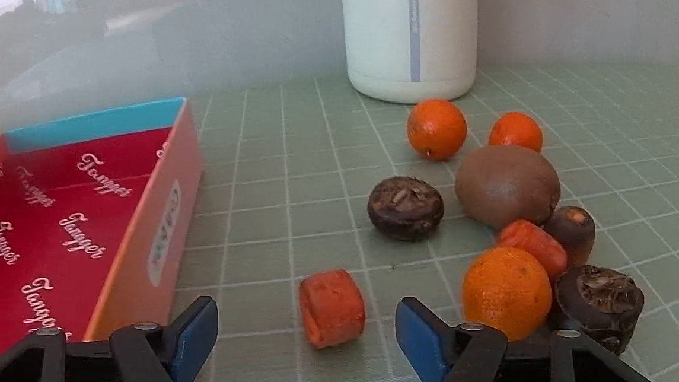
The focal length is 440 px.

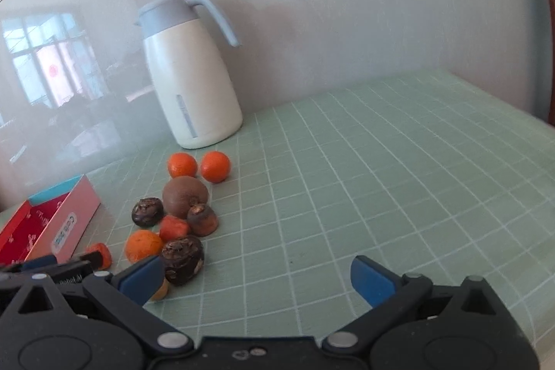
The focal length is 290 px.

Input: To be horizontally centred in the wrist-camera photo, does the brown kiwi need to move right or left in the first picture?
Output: left
